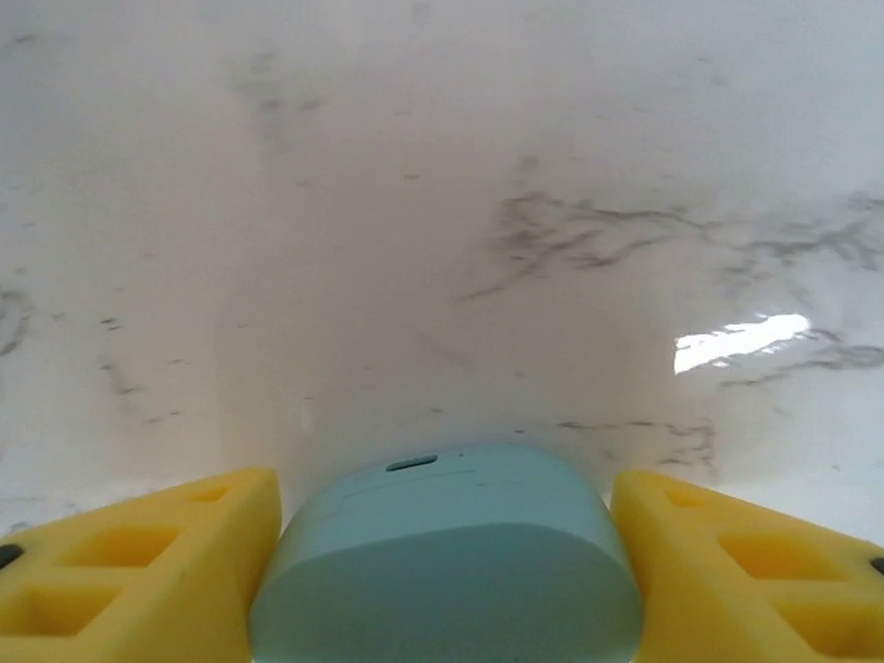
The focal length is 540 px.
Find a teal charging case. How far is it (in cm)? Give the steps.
Position in the image: (479, 553)
Endpoints: (276, 553), (625, 553)
Apparent size = 625 - 276 = 349 px
Real size ≈ 4.9 cm
Distance = focal length · real size / apparent size = 540 · 4.9 / 349 = 7.6 cm
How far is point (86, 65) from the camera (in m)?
0.073
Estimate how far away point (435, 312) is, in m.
0.086
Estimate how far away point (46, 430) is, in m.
0.095
